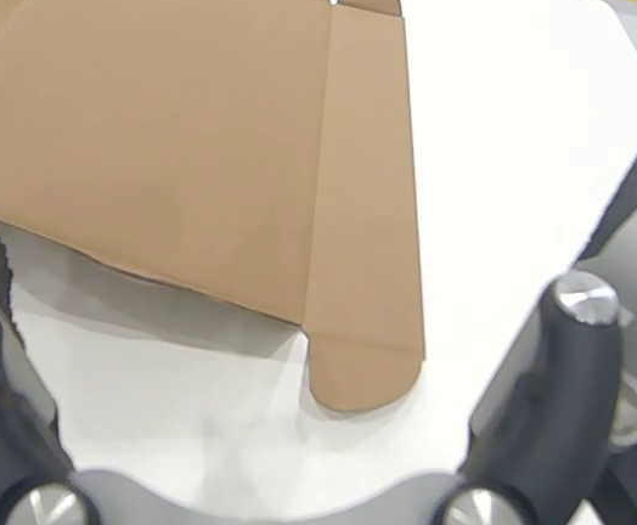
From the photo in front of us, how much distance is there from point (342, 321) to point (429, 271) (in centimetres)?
6.8

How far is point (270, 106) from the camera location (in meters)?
0.368

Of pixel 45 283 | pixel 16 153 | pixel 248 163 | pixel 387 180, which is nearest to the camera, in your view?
pixel 16 153

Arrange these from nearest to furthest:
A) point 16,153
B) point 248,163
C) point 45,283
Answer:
point 16,153 → point 45,283 → point 248,163

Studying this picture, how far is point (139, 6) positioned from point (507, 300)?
0.291m

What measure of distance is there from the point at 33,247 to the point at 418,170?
0.799 feet

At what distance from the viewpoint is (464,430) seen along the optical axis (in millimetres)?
304

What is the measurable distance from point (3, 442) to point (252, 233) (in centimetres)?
24.5

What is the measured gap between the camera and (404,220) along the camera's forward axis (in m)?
0.363

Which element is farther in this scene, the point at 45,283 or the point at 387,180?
the point at 387,180

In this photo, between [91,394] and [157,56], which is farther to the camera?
[157,56]

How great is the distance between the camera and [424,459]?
29.3cm

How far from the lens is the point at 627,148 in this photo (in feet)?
1.486

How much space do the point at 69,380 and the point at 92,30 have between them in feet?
0.647

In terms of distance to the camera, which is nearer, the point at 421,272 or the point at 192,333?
the point at 192,333

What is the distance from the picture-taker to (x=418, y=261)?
34.9 cm

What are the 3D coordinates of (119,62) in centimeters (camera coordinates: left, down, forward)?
(11.6, -11.5, 32.0)

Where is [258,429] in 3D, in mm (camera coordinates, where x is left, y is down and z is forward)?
(28, 75, 283)

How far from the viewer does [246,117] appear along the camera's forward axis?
35.1 centimetres

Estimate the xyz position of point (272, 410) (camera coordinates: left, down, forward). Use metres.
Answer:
(0.021, 0.068, 0.289)

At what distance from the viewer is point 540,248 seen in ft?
1.242

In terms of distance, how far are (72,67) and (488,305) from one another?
271 millimetres

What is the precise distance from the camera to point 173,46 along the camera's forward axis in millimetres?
348
